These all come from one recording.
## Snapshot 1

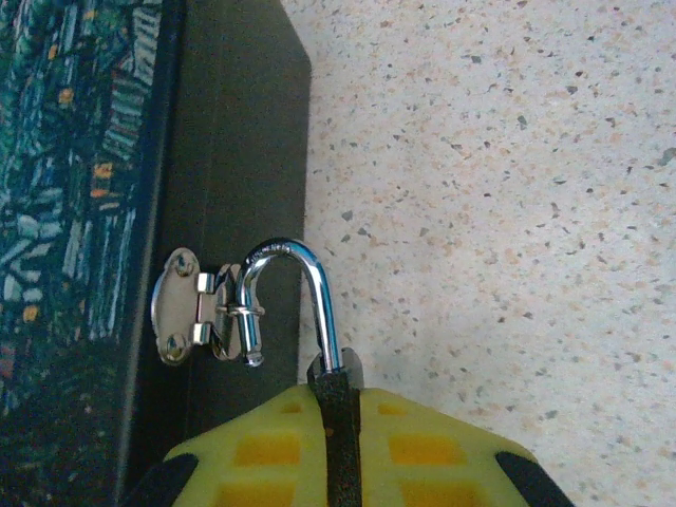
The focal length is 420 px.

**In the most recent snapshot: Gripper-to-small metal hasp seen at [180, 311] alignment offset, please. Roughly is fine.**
Approximately 34 millimetres to the left and 26 millimetres up.

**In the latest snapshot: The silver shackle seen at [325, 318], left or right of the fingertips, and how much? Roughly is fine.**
4 millimetres to the left to line up with the silver shackle seen at [325, 318].

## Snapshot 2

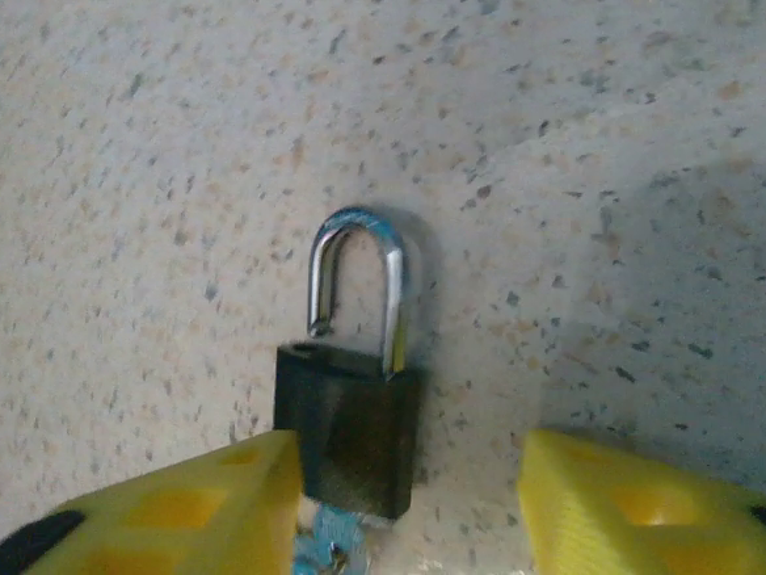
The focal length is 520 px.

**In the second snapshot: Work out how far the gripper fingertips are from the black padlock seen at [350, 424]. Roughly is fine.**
The gap is 13 millimetres.

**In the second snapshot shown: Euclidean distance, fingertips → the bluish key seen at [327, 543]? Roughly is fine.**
I'd put it at 37 millimetres.

